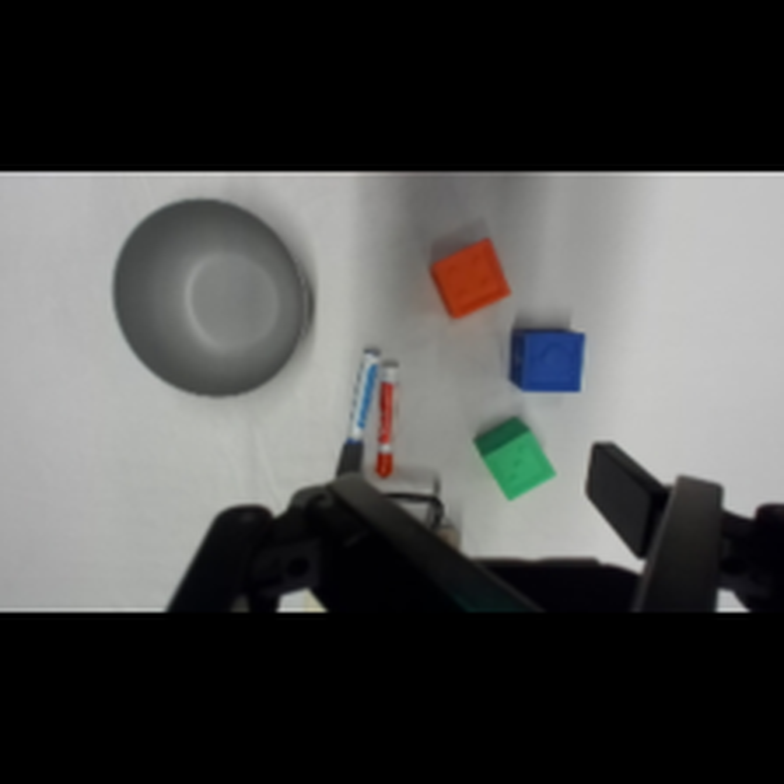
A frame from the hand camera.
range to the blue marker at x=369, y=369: 436 mm
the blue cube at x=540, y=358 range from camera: 388 mm
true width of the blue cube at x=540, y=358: 62 mm
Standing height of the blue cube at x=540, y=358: 54 mm
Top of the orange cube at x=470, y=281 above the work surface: 49 mm
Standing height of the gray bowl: 54 mm
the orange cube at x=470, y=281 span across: 55 mm
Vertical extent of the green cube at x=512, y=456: 52 mm
